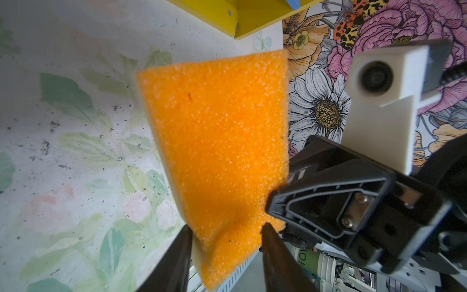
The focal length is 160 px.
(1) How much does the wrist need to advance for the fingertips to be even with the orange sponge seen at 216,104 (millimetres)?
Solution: approx. 9 millimetres
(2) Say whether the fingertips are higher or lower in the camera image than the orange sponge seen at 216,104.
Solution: lower
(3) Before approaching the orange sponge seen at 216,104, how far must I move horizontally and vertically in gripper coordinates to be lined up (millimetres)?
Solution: 4 millimetres left, then 69 millimetres up
